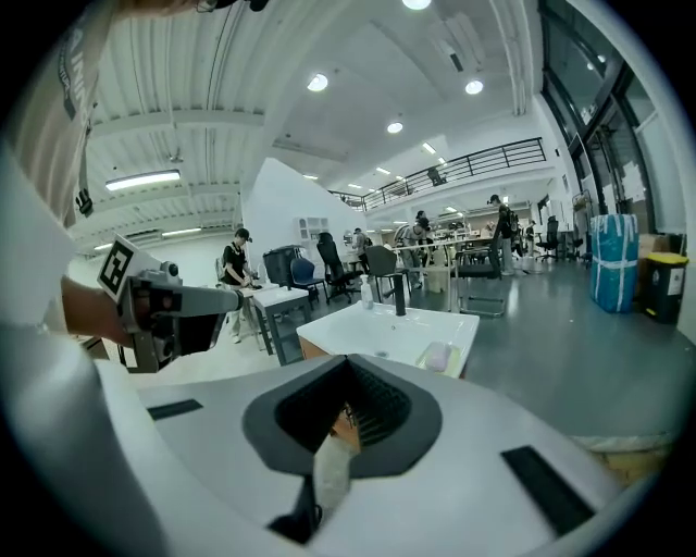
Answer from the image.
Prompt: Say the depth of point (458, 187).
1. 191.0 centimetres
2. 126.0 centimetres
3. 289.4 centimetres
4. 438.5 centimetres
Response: 4

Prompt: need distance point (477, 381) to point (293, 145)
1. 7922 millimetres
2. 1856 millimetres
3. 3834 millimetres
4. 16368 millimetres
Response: 1

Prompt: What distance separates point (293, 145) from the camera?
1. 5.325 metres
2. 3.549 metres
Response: 1

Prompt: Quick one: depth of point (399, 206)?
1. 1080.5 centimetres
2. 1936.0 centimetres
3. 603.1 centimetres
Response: 3

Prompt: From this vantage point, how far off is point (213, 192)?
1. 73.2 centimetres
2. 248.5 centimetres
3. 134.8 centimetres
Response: 2

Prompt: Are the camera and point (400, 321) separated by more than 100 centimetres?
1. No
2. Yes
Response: 1

